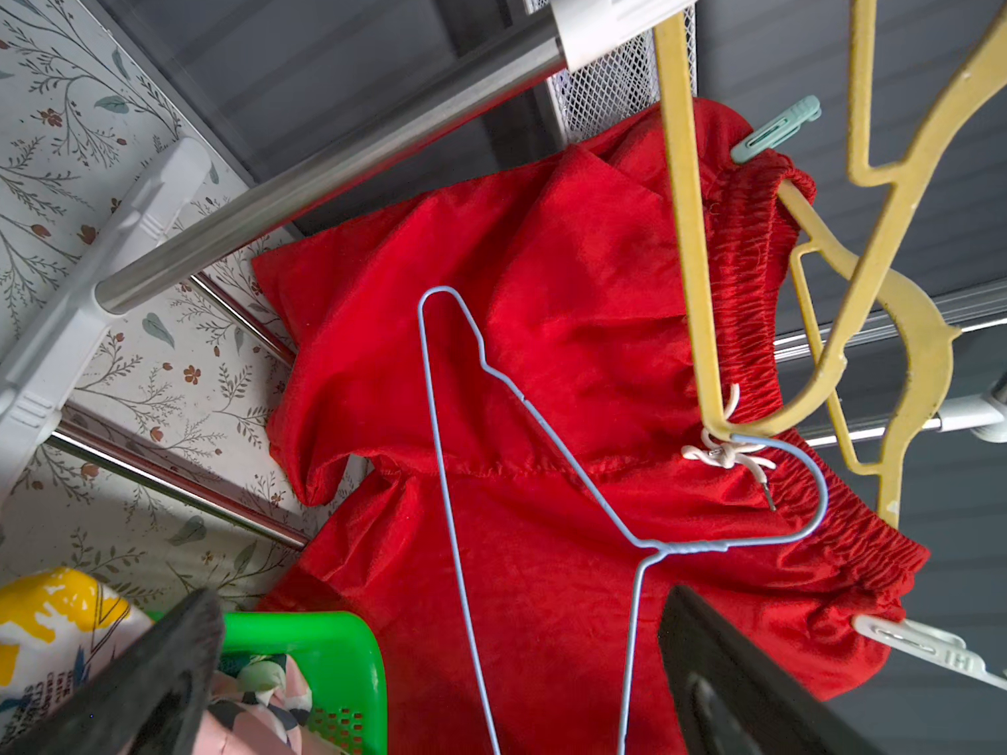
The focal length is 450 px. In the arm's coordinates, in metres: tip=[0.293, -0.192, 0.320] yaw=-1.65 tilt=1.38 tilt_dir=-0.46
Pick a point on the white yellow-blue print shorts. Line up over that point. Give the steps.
White yellow-blue print shorts: pixel (29, 621)
Spot straight below the gripper: (11, 659)
Gap right in the image ≈ 0.001 m
Gap up in the image ≈ 0.011 m
Image right, in the arm's axes = (cos(yaw), sin(yaw)) = (cos(-1.65), sin(-1.65)) = (-0.079, -0.997)
Image up, in the arm's axes = (-sin(yaw), cos(yaw)) = (0.997, -0.079)
Move = gap right × image right + gap up × image up = 0.001 × (-0.079, -0.997) + 0.011 × (0.997, -0.079) = (0.011, -0.002) m
Goal = tip + move = (0.293, -0.192) + (0.011, -0.002) = (0.304, -0.194) m
Distance to move = √(0.011² + (-0.002)²) = 0.011 m
Lined up before moving (within 0.02 m)? 0.011 < 0.02, so yes
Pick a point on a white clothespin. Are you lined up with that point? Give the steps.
White clothespin: pixel (939, 655)
Spot straight below the gripper: (11, 659)
Gap right in the image ≈ 0.330 m
Gap up in the image ≈ 0.016 m
Image right, in the arm's axes = (cos(yaw), sin(yaw)) = (cos(-1.65), sin(-1.65)) = (-0.079, -0.997)
Image up, in the arm's axes = (-sin(yaw), cos(yaw)) = (0.997, -0.079)
Move = gap right × image right + gap up × image up = 0.330 × (-0.079, -0.997) + 0.016 × (0.997, -0.079) = (-0.010, -0.330) m
Goal = tip + move = (0.293, -0.192) + (-0.010, -0.330) = (0.283, -0.522) m
Distance to move = √((-0.010)² + (-0.330)²) = 0.330 m
Lined up (within 0.02 m)? 0.330 ≥ 0.02, so no
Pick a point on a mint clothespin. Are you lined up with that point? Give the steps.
Mint clothespin: pixel (779, 130)
Spot straight below the gripper: (11, 659)
Gap right in the image ≈ 0.148 m
Gap up in the image ≈ 0.291 m
Image right, in the arm's axes = (cos(yaw), sin(yaw)) = (cos(-1.65), sin(-1.65)) = (-0.079, -0.997)
Image up, in the arm's axes = (-sin(yaw), cos(yaw)) = (0.997, -0.079)
Move = gap right × image right + gap up × image up = 0.148 × (-0.079, -0.997) + 0.291 × (0.997, -0.079) = (0.278, -0.171) m
Goal = tip + move = (0.293, -0.192) + (0.278, -0.171) = (0.571, -0.363) m
Distance to move = √(0.278² + (-0.171)²) = 0.326 m
Lined up (within 0.02 m)? 0.326 ≥ 0.02, so no
